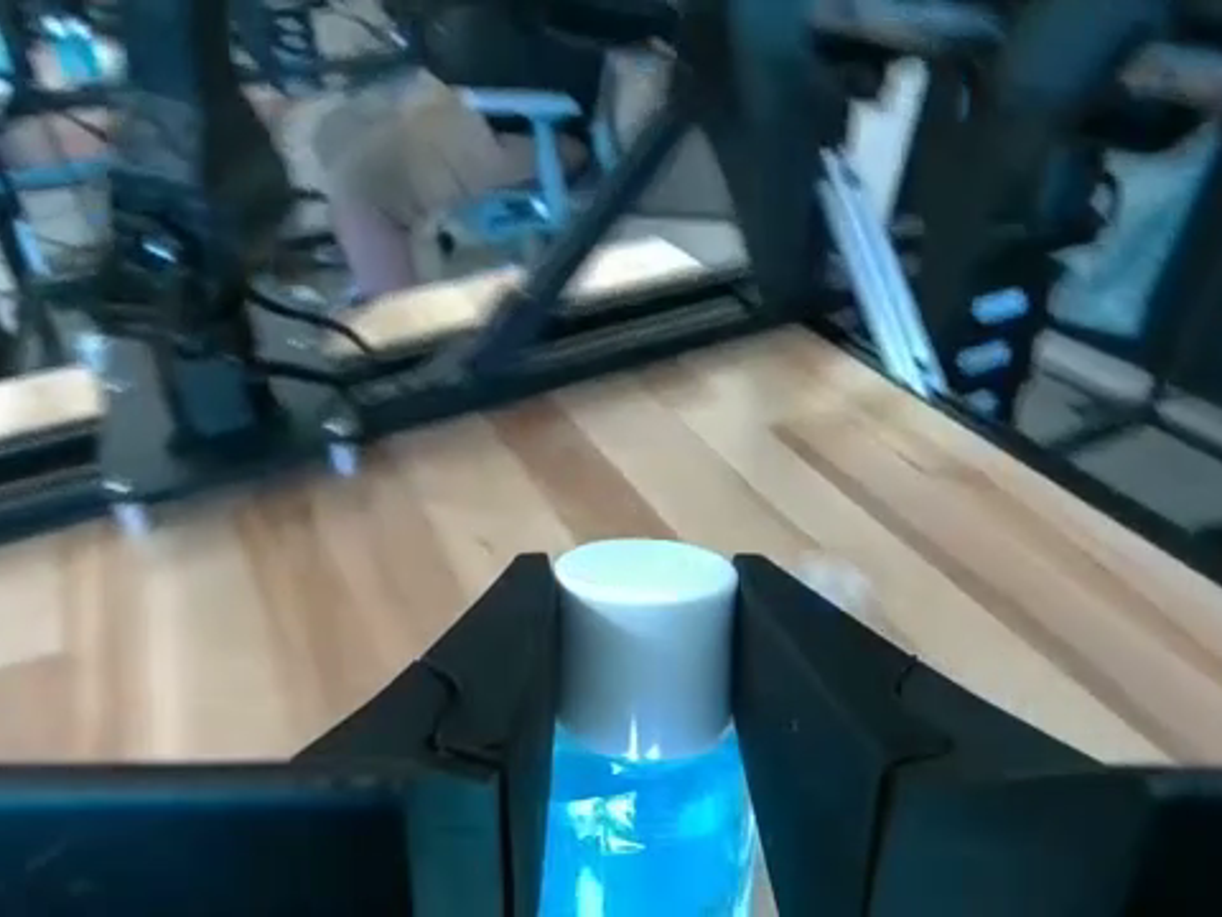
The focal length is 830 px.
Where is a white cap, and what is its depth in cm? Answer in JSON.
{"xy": [647, 610], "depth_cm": 8.7}
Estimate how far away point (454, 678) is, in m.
0.072
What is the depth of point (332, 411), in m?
0.433
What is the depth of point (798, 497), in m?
0.400
